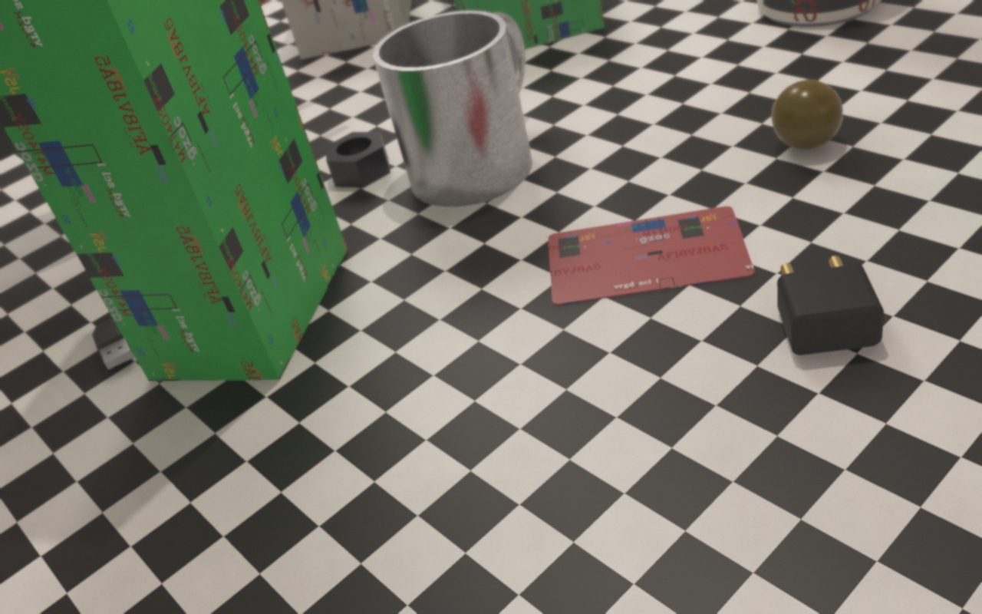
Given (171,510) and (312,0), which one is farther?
(312,0)

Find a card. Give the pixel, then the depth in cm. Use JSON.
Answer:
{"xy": [647, 255], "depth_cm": 42.2}

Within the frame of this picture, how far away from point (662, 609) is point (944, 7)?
0.434 metres

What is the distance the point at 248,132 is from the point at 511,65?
0.474 ft

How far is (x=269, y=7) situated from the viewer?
798 mm

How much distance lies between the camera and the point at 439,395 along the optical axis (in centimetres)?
37.8

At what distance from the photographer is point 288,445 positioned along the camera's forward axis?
37.3 cm

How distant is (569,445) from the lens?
0.344 metres

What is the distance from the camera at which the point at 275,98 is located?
40.9cm

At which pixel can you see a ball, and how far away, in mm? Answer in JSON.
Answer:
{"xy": [807, 114], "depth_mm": 443}

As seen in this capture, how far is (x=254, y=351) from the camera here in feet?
1.301

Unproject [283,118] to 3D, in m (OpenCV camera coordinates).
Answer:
(-0.091, -0.082, 0.415)

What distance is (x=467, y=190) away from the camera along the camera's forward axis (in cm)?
48.1

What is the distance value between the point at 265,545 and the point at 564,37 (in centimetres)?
41.1

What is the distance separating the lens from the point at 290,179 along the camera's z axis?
1.376 ft

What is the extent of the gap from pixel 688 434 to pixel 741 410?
0.022 m

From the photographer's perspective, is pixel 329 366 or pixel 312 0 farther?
pixel 312 0

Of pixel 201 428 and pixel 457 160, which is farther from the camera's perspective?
pixel 457 160

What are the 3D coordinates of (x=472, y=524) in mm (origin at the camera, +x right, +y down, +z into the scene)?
(-6, 74, 324)
